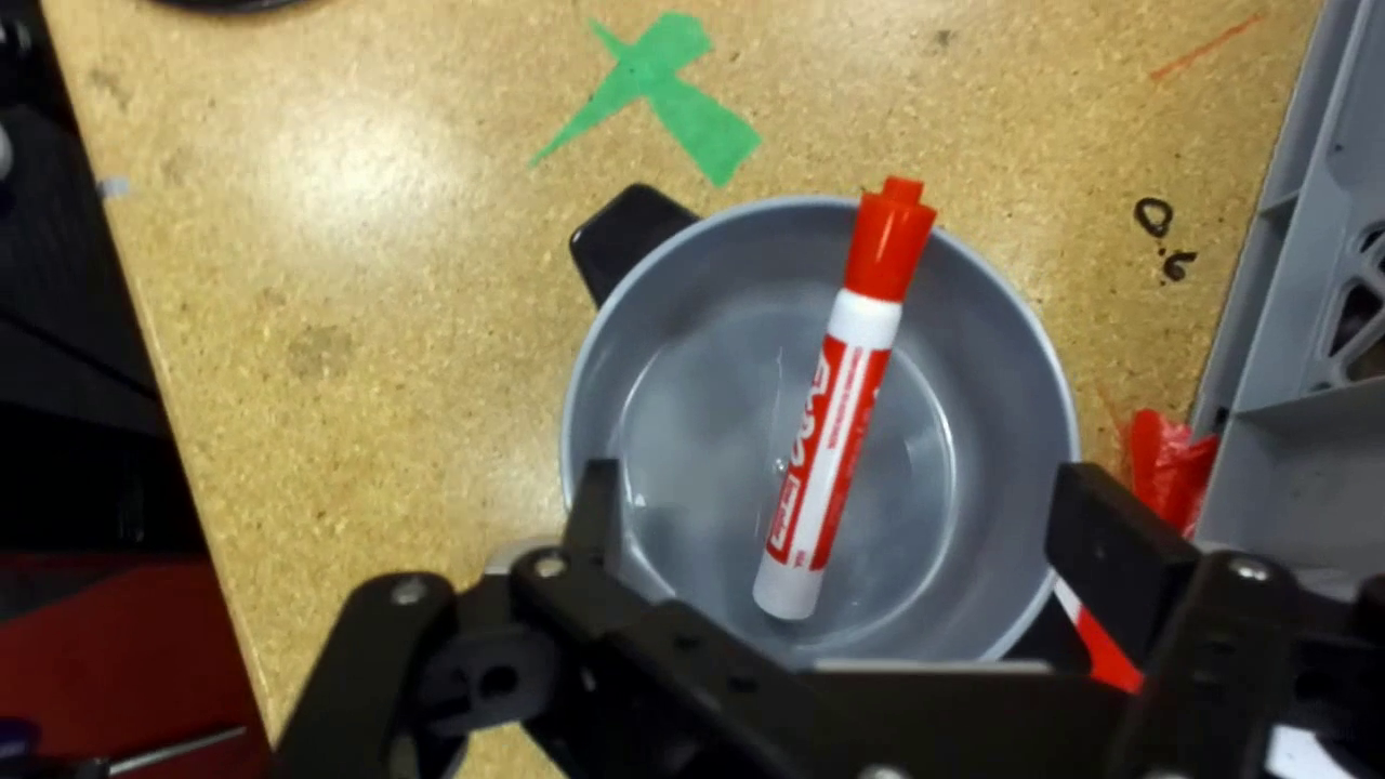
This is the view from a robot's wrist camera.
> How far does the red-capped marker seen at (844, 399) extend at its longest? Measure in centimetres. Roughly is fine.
close to 12 centimetres
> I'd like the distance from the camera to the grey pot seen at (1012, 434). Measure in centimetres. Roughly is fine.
Approximately 22 centimetres.
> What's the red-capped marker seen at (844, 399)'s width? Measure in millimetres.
Looks like 16 millimetres.
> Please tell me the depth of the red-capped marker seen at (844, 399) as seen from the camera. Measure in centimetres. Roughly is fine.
That's 19 centimetres.
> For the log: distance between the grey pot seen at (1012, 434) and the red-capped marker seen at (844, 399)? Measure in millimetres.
Best guess: 60 millimetres.
